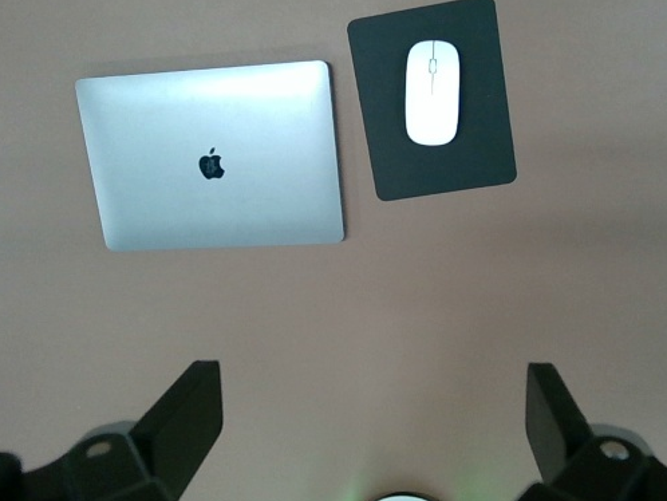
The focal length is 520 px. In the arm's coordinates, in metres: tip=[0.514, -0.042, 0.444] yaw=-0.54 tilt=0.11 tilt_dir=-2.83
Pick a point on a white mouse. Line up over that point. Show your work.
White mouse: at (431, 91)
Going straight down, the gripper lands at: (426, 179)
Offset right in the picture ~ 0.009 m
Offset up in the picture ~ 0.100 m
Picture right, in the arm's axes = (cos(yaw), sin(yaw)) = (cos(-0.54), sin(-0.54)) = (0.858, -0.514)
Picture up, in the arm's axes = (-sin(yaw), cos(yaw)) = (0.514, 0.858)
Move = offset right * picture right + offset up * picture up = 0.009 * (0.858, -0.514) + 0.100 * (0.514, 0.858) = (0.059, 0.081) m
Target = tip + move = (0.514, -0.042) + (0.059, 0.081) = (0.573, 0.039) m
Length of the move = sqrt(0.059**2 + 0.081**2) = 0.100 m
Already lined up (within 0.02 m)? 0.100 >= 0.02, so no
